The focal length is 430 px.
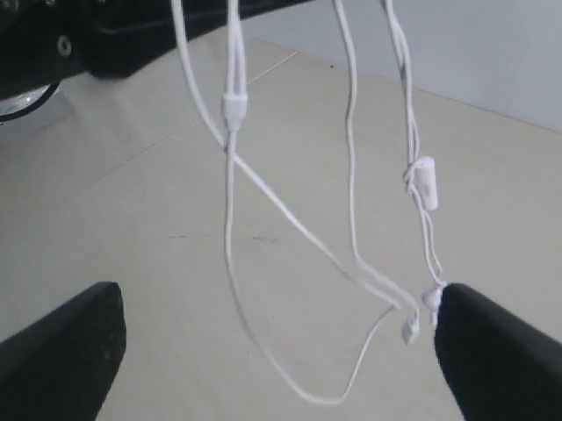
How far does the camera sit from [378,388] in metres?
0.383

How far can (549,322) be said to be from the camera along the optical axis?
0.380 m

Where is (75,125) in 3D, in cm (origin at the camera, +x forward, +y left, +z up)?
(96.5, 45.1, 15.0)

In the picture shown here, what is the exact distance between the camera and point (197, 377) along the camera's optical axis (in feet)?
1.450

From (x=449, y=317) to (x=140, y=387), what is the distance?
423 mm

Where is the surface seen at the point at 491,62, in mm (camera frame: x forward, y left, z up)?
(551, -267, 165)

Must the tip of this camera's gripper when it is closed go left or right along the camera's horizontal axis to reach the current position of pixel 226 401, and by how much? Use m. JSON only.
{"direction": "left", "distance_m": 0.052}

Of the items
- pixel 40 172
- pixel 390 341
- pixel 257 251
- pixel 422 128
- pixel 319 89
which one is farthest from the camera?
pixel 40 172

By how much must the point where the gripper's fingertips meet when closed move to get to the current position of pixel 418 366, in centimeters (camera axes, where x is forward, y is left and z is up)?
(26.6, -12.1, -11.9)

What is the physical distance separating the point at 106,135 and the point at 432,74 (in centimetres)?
63.0

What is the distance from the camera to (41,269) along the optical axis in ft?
2.099

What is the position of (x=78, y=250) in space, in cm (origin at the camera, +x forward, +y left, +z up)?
(64.8, 29.9, -8.5)

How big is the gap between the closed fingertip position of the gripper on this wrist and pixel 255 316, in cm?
36.7

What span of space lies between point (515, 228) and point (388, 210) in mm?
134

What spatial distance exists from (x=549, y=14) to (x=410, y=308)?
0.340 m

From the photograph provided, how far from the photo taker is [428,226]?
486 millimetres

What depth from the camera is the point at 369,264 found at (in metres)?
0.477

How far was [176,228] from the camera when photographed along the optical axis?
617mm

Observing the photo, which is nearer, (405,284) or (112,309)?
(112,309)

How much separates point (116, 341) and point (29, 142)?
3.323 feet

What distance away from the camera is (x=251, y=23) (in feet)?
3.222

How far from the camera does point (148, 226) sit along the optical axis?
2.093 feet

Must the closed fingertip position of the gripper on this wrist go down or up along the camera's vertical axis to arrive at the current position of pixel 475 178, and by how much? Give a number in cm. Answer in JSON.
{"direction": "up", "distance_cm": 5.1}

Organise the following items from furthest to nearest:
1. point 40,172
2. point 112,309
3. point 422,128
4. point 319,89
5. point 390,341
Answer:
point 40,172 > point 319,89 > point 422,128 > point 390,341 > point 112,309

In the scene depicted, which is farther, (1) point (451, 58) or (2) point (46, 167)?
(2) point (46, 167)

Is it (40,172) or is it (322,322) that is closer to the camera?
(322,322)

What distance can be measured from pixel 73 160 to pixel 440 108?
67.6 cm
